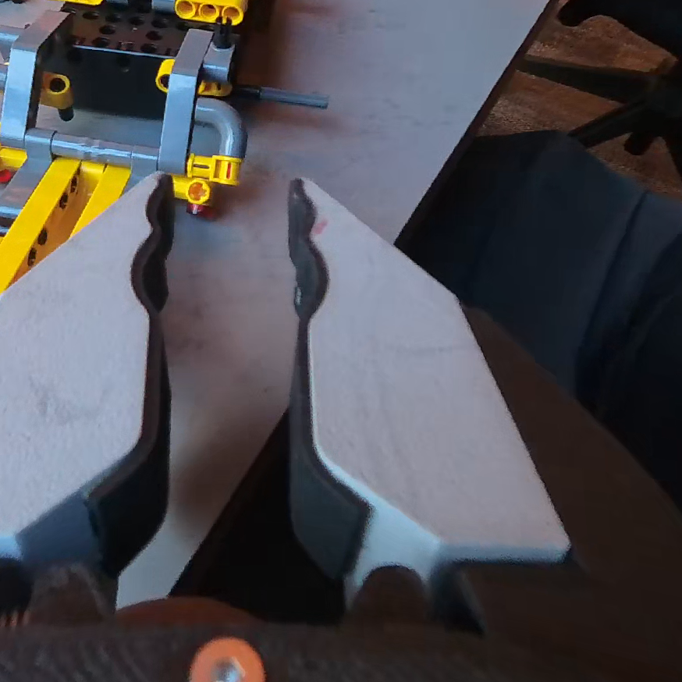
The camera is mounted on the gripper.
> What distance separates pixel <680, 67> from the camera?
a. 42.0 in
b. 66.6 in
a
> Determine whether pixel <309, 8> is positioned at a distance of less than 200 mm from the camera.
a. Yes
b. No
b
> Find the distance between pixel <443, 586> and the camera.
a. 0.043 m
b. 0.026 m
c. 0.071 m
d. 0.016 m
c
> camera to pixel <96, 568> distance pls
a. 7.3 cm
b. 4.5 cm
a
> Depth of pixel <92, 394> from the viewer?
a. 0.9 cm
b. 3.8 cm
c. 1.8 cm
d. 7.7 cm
d
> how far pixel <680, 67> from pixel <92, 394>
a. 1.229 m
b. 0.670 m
a
